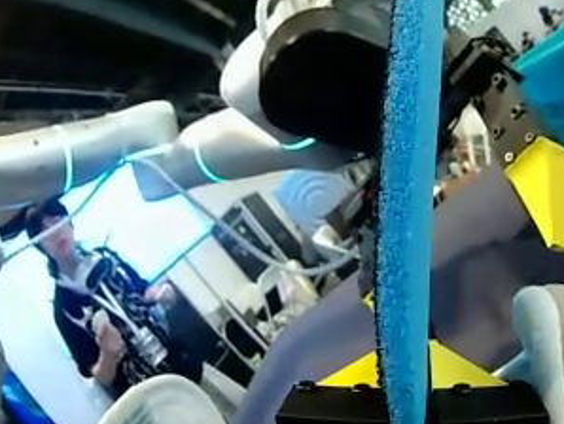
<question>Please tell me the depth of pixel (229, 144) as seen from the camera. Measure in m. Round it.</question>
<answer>0.51 metres</answer>
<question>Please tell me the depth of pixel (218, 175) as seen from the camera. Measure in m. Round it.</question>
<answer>0.55 metres</answer>
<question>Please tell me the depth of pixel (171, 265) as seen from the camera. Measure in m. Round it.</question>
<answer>1.97 metres</answer>
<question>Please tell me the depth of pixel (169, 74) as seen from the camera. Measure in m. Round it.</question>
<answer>6.40 metres</answer>
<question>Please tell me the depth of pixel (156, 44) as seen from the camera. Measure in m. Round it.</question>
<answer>5.60 metres</answer>
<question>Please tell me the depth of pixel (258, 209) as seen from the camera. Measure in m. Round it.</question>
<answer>4.96 metres</answer>
